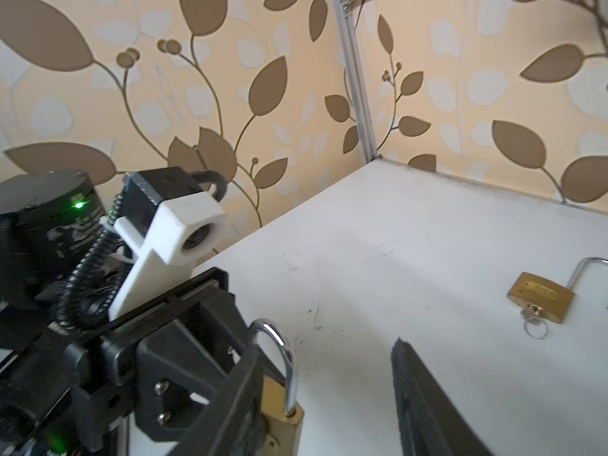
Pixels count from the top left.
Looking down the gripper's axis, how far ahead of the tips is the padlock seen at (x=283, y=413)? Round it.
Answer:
2 centimeters
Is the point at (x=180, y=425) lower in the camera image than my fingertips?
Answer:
Yes
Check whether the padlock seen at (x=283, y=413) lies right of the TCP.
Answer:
No
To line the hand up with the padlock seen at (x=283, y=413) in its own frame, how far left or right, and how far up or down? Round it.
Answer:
Left: 2 centimeters; down: 7 centimeters
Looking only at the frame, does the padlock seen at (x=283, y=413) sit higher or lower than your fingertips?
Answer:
Lower
